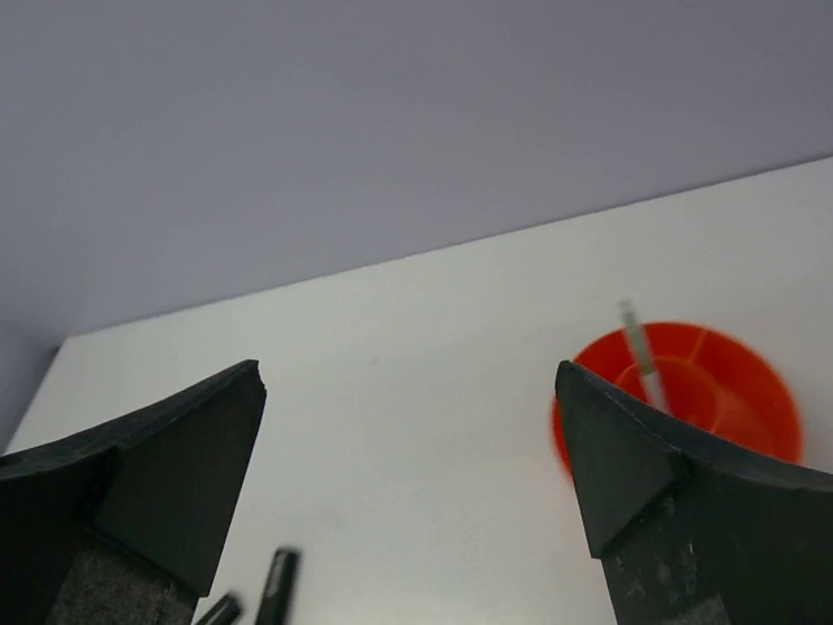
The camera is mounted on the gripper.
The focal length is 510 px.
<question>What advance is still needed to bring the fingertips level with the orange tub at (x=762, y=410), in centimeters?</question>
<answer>9 cm</answer>
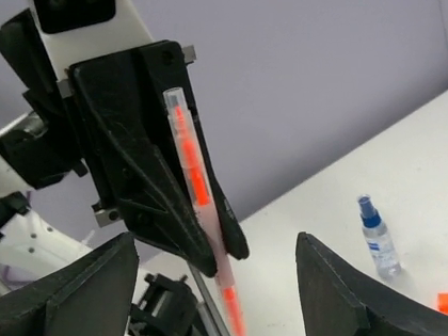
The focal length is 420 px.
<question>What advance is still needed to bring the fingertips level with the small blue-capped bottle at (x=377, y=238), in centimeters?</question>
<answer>21 cm</answer>
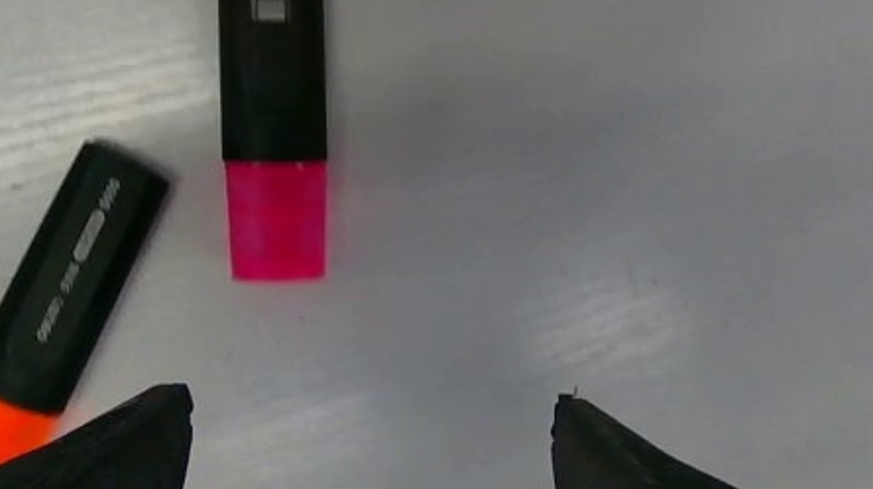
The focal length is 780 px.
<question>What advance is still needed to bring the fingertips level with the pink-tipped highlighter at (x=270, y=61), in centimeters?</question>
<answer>9 cm</answer>
